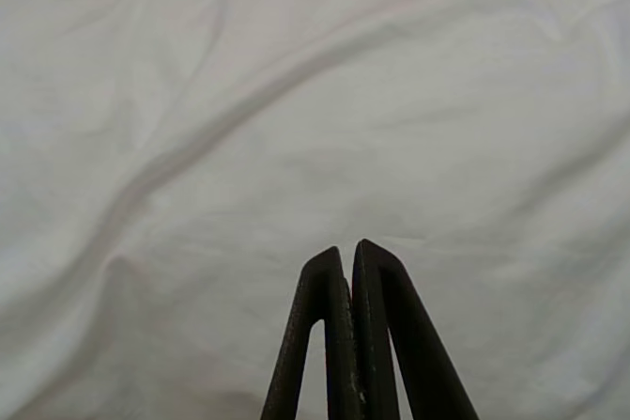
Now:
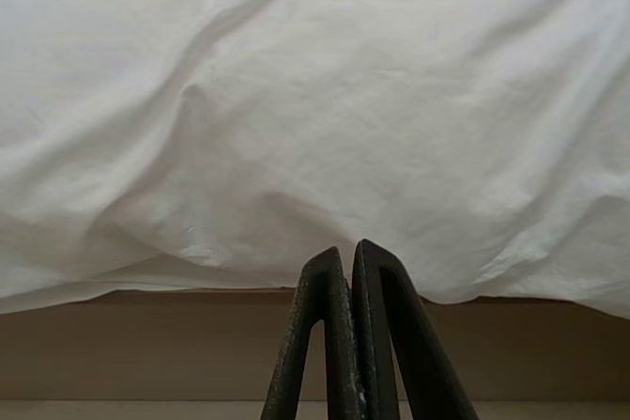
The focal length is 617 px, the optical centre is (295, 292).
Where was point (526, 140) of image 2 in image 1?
[589, 313]
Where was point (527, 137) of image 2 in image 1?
[591, 309]
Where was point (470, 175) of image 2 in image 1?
[514, 366]
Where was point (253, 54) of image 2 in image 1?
[202, 216]
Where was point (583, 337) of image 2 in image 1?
out of view
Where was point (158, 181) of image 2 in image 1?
[84, 370]
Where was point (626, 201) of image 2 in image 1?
out of view
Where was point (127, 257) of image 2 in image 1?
out of view
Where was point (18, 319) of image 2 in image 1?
out of view
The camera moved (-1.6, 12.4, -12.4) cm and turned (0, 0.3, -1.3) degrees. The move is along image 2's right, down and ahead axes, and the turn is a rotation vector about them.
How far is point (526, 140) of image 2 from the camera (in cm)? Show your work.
Same point in image 1: (589, 313)
Lens distortion: small
Without the rotation = (589, 313) rotated by (0, -0.3, 1.3) degrees = (584, 320)
Disparity in y = 320 - 140 = 180 px
Pixels from centre = 320 - 292 = 28 px
Depth = (focal length × move down - pixels from centre × move ahead) / disparity = (617 × 12.4 - 28 × (-12.4)) / 180 = (7650.8 - (-347.2)) / 180 = 7998 / 180 = 44.4 cm
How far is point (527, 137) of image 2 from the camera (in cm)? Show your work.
Same point in image 1: (591, 309)
Lens distortion: small
Without the rotation = (591, 309) rotated by (0, -0.3, 1.3) degrees = (587, 316)
Disparity in y = 316 - 137 = 179 px
Pixels from centre = 316 - 292 = 24 px
Depth = (focal length × move down - pixels from centre × move ahead) / disparity = (617 × 12.4 - 24 × (-12.4)) / 179 = (7650.8 - (-297.6)) / 179 = 7948.4 / 179 = 44.4 cm
